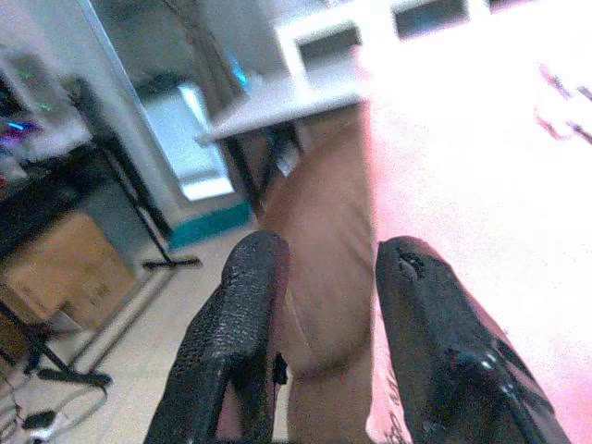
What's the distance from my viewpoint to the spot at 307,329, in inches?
Estimated at 24 inches.

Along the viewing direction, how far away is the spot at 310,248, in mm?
Depth: 635 millimeters.

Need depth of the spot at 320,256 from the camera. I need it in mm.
Maybe 639 millimeters.

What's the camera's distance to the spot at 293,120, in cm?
Maybe 91 centimeters.

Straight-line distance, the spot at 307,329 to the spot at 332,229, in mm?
approx 174 millimeters

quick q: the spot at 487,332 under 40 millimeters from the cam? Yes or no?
no

